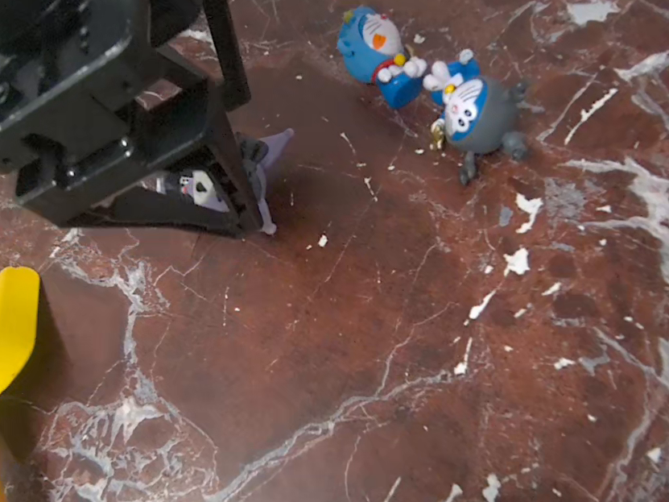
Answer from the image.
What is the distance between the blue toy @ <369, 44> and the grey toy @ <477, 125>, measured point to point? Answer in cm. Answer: ~6.7 cm
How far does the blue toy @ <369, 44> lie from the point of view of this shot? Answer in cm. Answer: ~25.2 cm
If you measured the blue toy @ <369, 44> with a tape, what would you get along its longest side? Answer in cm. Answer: ~5.0 cm
